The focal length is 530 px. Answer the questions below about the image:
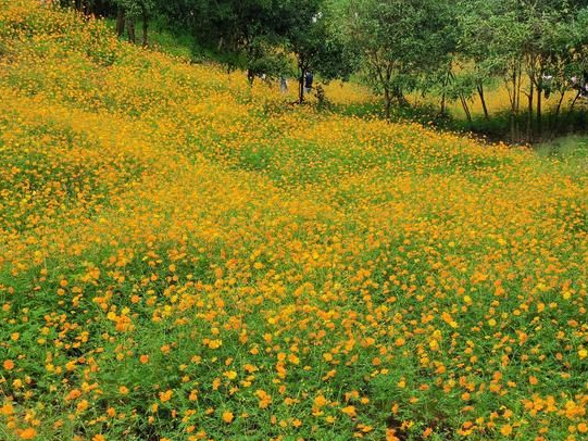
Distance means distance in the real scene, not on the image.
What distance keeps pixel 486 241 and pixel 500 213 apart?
1.26 m

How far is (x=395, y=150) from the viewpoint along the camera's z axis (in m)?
12.7

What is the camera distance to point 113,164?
30.7ft

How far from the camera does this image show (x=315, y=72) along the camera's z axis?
62.3 ft

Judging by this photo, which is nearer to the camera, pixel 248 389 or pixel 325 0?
pixel 248 389

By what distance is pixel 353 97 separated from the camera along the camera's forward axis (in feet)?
73.7

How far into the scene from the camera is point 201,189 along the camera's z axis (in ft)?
28.2

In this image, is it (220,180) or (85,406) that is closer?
(85,406)

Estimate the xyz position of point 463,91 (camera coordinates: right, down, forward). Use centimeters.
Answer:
(505, -384, 1593)

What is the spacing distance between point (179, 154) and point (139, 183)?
1.82m

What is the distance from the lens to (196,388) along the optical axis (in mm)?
4385

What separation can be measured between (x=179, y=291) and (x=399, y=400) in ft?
7.56

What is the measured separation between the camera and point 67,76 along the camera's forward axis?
13361 mm

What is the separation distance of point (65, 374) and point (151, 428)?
111cm

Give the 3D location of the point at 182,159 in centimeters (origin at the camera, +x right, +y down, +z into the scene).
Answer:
(-219, -120, 1035)

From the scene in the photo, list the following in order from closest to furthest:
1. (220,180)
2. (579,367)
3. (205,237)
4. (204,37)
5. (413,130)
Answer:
(579,367)
(205,237)
(220,180)
(413,130)
(204,37)

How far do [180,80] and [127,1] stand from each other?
3.74 metres

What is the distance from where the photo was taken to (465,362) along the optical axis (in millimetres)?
4788

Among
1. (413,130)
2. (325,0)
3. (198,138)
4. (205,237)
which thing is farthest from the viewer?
(325,0)

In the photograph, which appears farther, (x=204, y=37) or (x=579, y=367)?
(x=204, y=37)

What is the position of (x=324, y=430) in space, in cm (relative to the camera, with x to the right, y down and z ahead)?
(22, 154, 390)

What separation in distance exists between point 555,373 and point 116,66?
14.3 m

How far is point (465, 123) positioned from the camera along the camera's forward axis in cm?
1881
